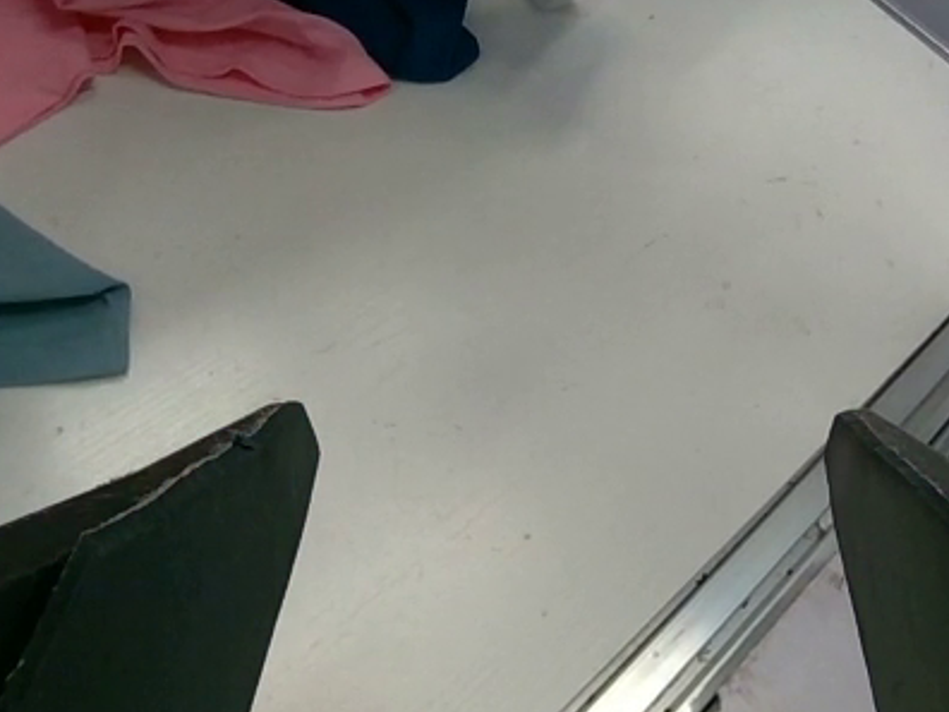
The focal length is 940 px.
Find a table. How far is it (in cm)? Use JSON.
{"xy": [569, 574], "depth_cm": 45.2}
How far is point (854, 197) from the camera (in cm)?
64.3
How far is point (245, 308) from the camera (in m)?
0.482
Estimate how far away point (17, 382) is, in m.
0.430
